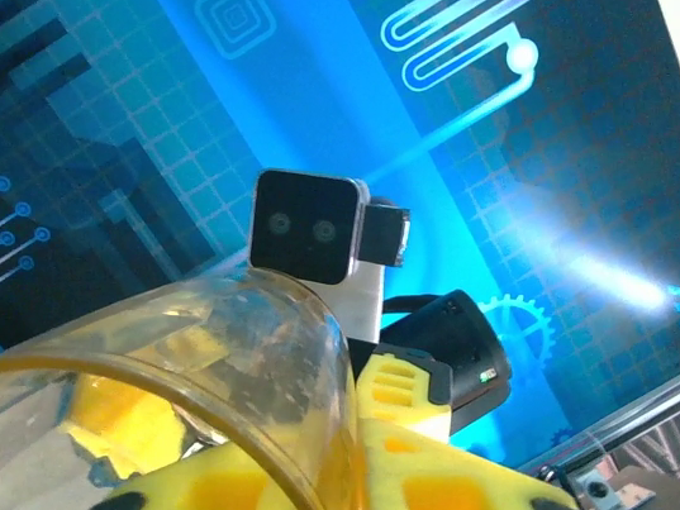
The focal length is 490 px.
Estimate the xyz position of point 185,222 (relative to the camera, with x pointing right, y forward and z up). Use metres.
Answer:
(-0.196, 0.620, 0.041)

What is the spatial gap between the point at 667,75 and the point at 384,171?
388mm

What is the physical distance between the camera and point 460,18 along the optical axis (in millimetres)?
597

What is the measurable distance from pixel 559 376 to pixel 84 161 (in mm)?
718

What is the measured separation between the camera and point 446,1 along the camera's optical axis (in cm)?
59.0

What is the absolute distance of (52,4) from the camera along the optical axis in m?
0.548

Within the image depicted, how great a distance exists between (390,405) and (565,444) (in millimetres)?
764

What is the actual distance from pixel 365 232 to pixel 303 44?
464 mm

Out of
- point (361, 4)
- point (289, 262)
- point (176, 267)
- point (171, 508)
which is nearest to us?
point (171, 508)

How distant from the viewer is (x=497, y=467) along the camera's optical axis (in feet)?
0.232

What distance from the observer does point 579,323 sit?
0.719 meters

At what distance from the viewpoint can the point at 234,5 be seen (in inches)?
22.36

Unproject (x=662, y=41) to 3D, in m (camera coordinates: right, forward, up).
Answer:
(0.408, 0.631, 0.270)

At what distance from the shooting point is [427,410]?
12.5 centimetres

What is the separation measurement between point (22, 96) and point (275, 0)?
316 millimetres

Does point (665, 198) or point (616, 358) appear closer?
point (665, 198)

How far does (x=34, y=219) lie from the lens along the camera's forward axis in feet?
1.956

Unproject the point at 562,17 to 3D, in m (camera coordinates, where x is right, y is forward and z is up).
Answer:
(0.273, 0.609, 0.291)

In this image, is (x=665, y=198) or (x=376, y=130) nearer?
(x=376, y=130)

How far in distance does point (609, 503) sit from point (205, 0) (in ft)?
2.831

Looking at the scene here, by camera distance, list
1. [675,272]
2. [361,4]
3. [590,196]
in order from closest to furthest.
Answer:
[361,4] → [590,196] → [675,272]

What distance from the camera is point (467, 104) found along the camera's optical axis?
623mm
